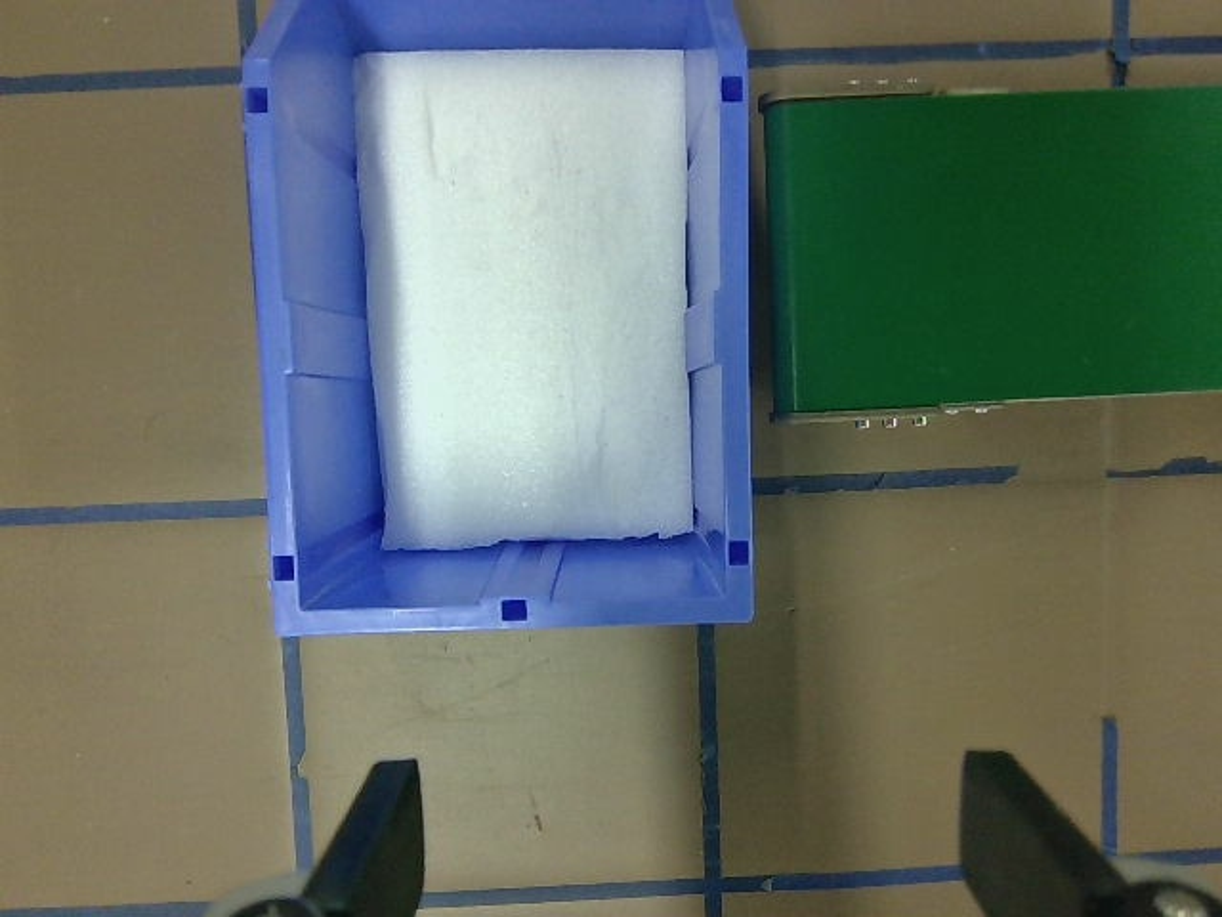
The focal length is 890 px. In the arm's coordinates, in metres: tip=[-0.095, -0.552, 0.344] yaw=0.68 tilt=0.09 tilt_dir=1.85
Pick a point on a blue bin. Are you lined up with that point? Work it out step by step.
Blue bin: at (337, 583)
Going straight down, the gripper lands at: (628, 558)
Error right in the picture ≈ -0.135 m
Error up in the picture ≈ -0.003 m
Picture right, in the arm's axes = (cos(yaw), sin(yaw)) = (cos(0.68), sin(0.68)) = (0.778, 0.629)
Picture up, in the arm's axes = (-sin(yaw), cos(yaw)) = (-0.629, 0.778)
Move = error right * picture right + error up * picture up = -0.135 * (0.778, 0.629) + (-0.003) * (-0.629, 0.778) = (-0.103, -0.087) m
Target = tip + move = (-0.095, -0.552) + (-0.103, -0.087) = (-0.198, -0.639) m
Length of the move = sqrt((-0.103)^2 + (-0.087)^2) = 0.135 m
Lined up (within 0.02 m)? 0.135 >= 0.02, so no
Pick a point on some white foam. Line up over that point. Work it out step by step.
White foam: at (524, 172)
Going straight down, the gripper lands at: (628, 558)
Error right in the picture ≈ -0.048 m
Error up in the picture ≈ 0.200 m
Picture right, in the arm's axes = (cos(yaw), sin(yaw)) = (cos(0.68), sin(0.68)) = (0.778, 0.629)
Picture up, in the arm's axes = (-sin(yaw), cos(yaw)) = (-0.629, 0.778)
Move = error right * picture right + error up * picture up = -0.048 * (0.778, 0.629) + 0.200 * (-0.629, 0.778) = (-0.163, 0.125) m
Target = tip + move = (-0.095, -0.552) + (-0.163, 0.125) = (-0.258, -0.427) m
Length of the move = sqrt((-0.163)^2 + 0.125^2) = 0.205 m
Lined up to begin with (within 0.02 m)? 0.205 >= 0.02, so no
